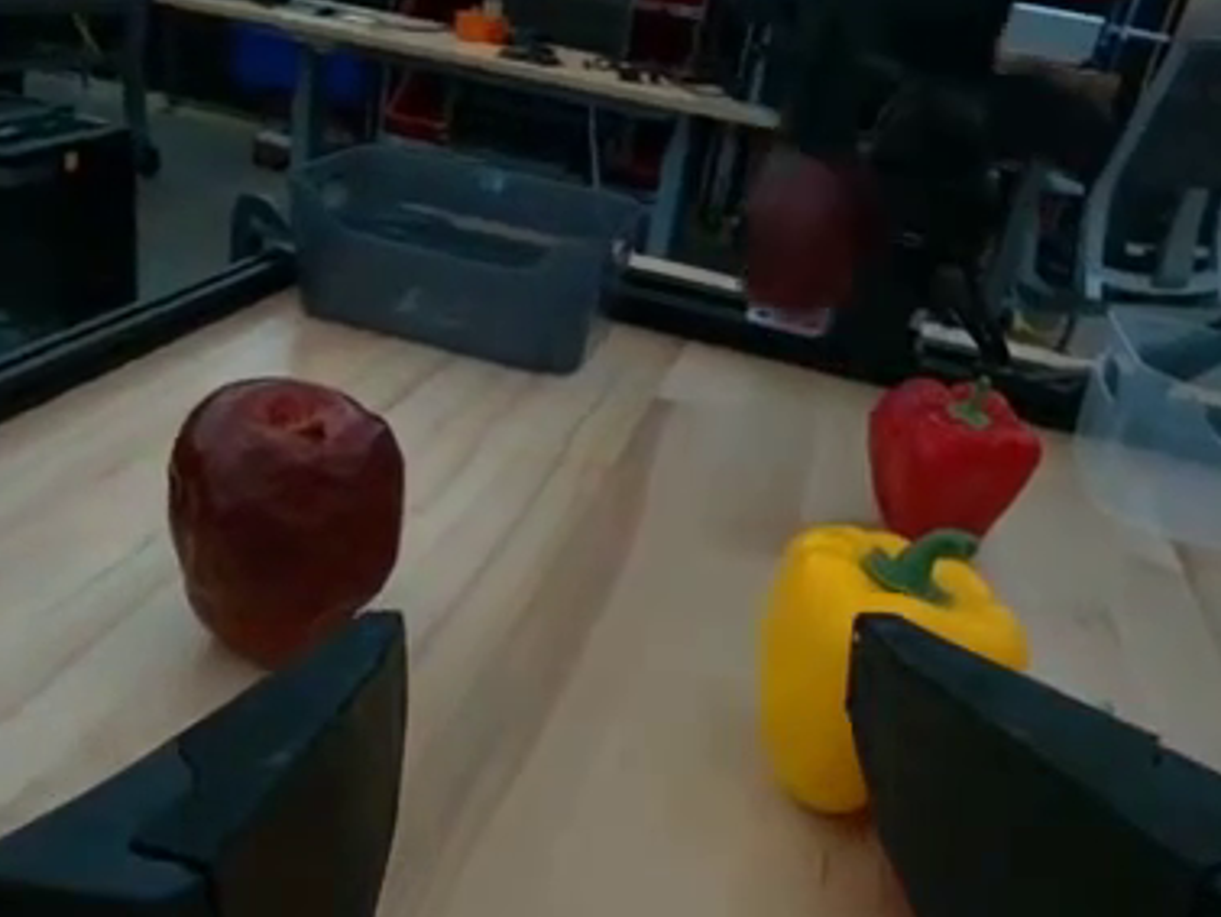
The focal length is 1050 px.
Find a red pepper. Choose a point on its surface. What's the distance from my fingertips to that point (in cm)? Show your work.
Where the fingertips would meet: at (645, 670), depth: about 11.0 cm
Red pepper: at (953, 448), depth: about 44.0 cm
Forward = object depth - fingertip depth = 44.0 - 11.0 = 33.0 cm
Right of the fingertips: about 16.0 cm
Down from the fingertips: about -3.5 cm
Distance = sqrt(forward^2 + right^2 + down^2) = sqrt(33.0^2 + 16.0^2 + (-3.5)^2) = 36.8 cm
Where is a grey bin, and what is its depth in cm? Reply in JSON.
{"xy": [500, 221], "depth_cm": 68.6}
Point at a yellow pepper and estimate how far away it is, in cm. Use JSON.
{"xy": [853, 571], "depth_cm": 30.0}
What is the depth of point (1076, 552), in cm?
50.6
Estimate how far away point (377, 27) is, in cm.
300.1
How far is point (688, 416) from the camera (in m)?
0.580
